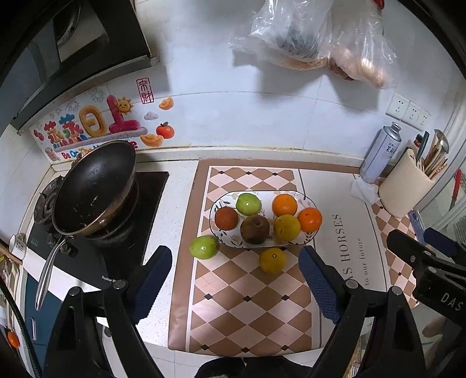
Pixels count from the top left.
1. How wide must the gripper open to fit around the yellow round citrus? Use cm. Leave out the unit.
5.8
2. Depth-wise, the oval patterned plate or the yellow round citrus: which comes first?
yellow round citrus
